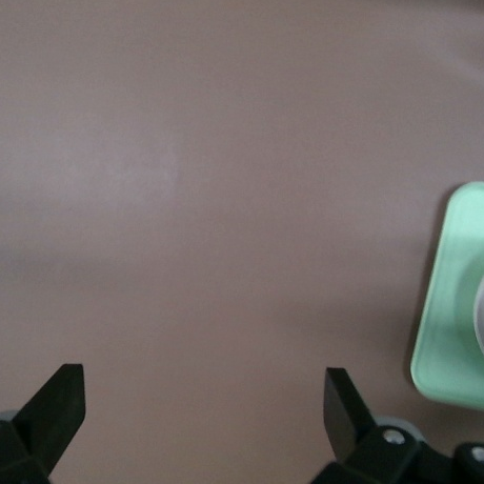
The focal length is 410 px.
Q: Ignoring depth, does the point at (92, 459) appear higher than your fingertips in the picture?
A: No.
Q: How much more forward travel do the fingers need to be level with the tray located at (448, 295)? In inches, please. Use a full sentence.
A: The tray located at (448, 295) lies ahead of the gripper tips, along the gripper axis, by 12.9 in.
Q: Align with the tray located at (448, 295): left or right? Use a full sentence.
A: Relative to the end effector, the tray located at (448, 295) falls on the right.
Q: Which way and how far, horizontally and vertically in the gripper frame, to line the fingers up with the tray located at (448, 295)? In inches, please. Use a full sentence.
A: To center the tray located at (448, 295) on the tool axis, the gripper moves 10.8 in to the right and 1.5 in down.
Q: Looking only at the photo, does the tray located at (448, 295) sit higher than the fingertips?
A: Yes.
